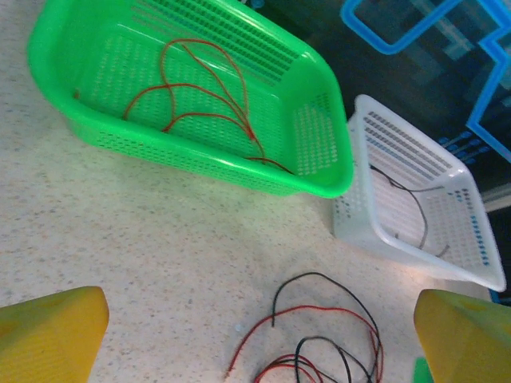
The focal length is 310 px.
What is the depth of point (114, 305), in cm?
29.0
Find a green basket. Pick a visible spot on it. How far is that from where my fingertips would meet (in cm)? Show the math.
Where the fingertips would meet: pixel (259, 305), depth ≈ 9.3 cm
Green basket: pixel (94, 49), depth ≈ 37.4 cm
Forward = object depth - fingertip depth = 37.4 - 9.3 = 28.1 cm
Right of the fingertips ≈ -19.7 cm
Down from the fingertips ≈ -20.6 cm
Distance = sqrt(forward^2 + right^2 + down^2) = sqrt(28.1^2 + (-19.7)^2 + (-20.6)^2) = 40.0 cm
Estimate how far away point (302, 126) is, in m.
0.502
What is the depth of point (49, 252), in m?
0.277
